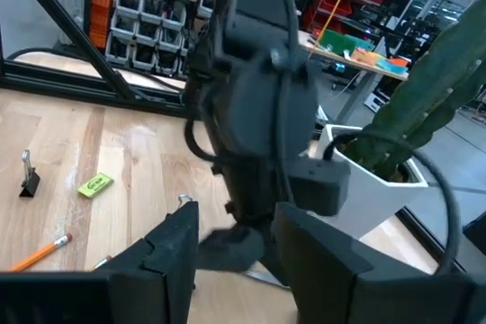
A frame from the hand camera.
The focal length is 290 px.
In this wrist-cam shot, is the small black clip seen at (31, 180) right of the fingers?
No.
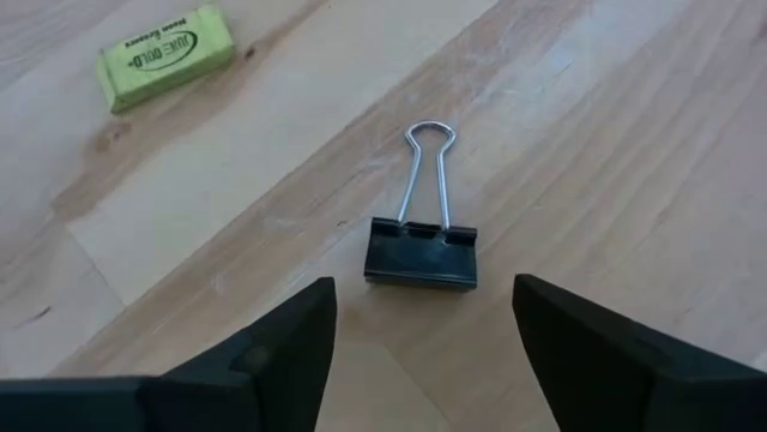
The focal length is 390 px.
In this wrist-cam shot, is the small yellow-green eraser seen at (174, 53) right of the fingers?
No.
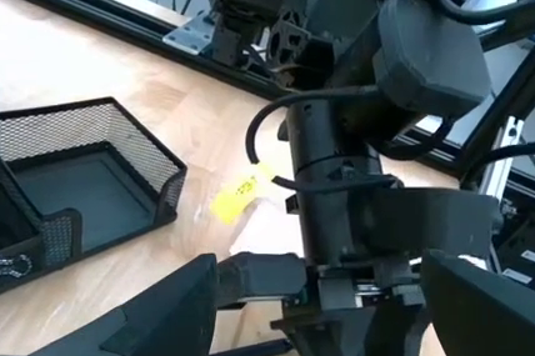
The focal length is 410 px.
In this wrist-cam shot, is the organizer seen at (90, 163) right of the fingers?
No.
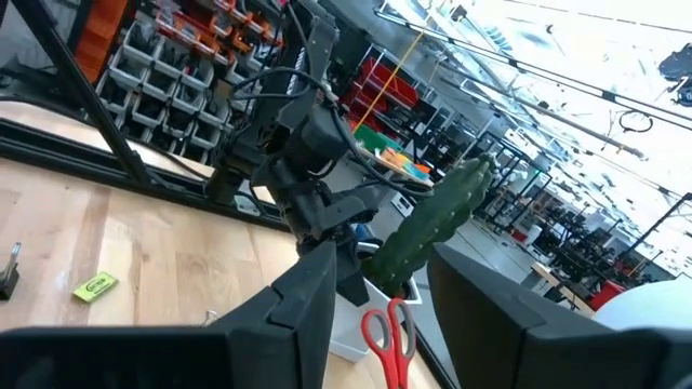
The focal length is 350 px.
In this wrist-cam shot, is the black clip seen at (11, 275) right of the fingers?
No.
